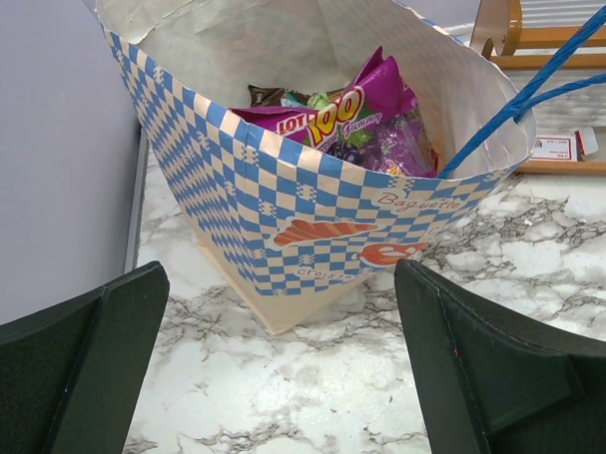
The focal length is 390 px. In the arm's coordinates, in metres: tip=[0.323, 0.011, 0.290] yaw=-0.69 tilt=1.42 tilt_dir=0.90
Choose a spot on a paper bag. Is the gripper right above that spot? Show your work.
Paper bag: pixel (305, 214)
Where the gripper would land: (337, 381)
Offset right in the image ≈ 0.002 m
Offset up in the image ≈ 0.060 m
Image right, in the arm's axes = (cos(yaw), sin(yaw)) = (cos(-0.69), sin(-0.69)) = (0.771, -0.637)
Image up, in the arm's axes = (-sin(yaw), cos(yaw)) = (0.637, 0.771)
Move = offset right * image right + offset up * image up = 0.002 * (0.771, -0.637) + 0.060 * (0.637, 0.771) = (0.040, 0.045) m
Target = tip + move = (0.323, 0.011) + (0.040, 0.045) = (0.363, 0.056) m
Length of the move = sqrt(0.040^2 + 0.045^2) = 0.060 m
Lined up (within 0.02 m)? 0.060 >= 0.02, so no
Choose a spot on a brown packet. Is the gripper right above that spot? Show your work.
Brown packet: pixel (266, 95)
Where the gripper would land: (337, 381)
Offset right in the image ≈ -0.056 m
Offset up in the image ≈ 0.301 m
Image right, in the arm's axes = (cos(yaw), sin(yaw)) = (cos(-0.69), sin(-0.69)) = (0.771, -0.637)
Image up, in the arm's axes = (-sin(yaw), cos(yaw)) = (0.637, 0.771)
Move = offset right * image right + offset up * image up = -0.056 * (0.771, -0.637) + 0.301 * (0.637, 0.771) = (0.149, 0.268) m
Target = tip + move = (0.323, 0.011) + (0.149, 0.268) = (0.472, 0.279) m
Length of the move = sqrt(0.149^2 + 0.268^2) = 0.307 m
Lined up (within 0.02 m)? 0.307 >= 0.02, so no
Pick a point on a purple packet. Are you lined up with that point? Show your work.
Purple packet: pixel (360, 120)
Where the gripper would land: (337, 381)
Offset right in the image ≈ 0.042 m
Offset up in the image ≈ 0.145 m
Image right, in the arm's axes = (cos(yaw), sin(yaw)) = (cos(-0.69), sin(-0.69)) = (0.771, -0.637)
Image up, in the arm's axes = (-sin(yaw), cos(yaw)) = (0.637, 0.771)
Move = offset right * image right + offset up * image up = 0.042 * (0.771, -0.637) + 0.145 * (0.637, 0.771) = (0.125, 0.085) m
Target = tip + move = (0.323, 0.011) + (0.125, 0.085) = (0.448, 0.096) m
Length of the move = sqrt(0.125^2 + 0.085^2) = 0.151 m
Lined up (within 0.02 m)? 0.151 >= 0.02, so no
